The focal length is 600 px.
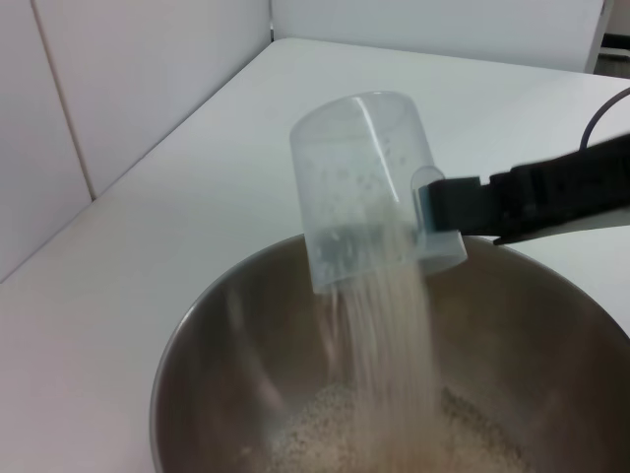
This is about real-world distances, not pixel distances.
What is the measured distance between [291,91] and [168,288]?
320 mm

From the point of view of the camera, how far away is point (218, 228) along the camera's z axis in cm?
49.1

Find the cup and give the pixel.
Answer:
(354, 168)

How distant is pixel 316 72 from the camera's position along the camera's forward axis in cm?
70.7

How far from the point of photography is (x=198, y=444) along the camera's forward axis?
0.942 feet

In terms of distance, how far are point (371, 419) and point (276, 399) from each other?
0.180 ft

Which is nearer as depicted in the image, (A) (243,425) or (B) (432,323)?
(A) (243,425)

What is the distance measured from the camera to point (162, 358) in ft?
0.886

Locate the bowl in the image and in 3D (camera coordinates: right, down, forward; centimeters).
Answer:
[218,345], at (-4.7, 5.5, 31.1)

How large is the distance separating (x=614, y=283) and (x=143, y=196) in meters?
0.381

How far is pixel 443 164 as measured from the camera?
551 millimetres

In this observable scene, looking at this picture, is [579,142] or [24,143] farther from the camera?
[579,142]

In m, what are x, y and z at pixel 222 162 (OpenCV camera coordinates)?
(-0.081, -0.073, 0.565)

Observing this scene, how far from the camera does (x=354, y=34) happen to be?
761mm

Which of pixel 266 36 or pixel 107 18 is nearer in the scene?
pixel 107 18

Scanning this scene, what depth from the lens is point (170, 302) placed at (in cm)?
42.9

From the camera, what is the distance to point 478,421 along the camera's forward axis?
34.2 cm

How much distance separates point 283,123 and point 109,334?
29.9 cm

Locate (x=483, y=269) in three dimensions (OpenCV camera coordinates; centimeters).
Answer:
(9.9, 1.7, 34.1)
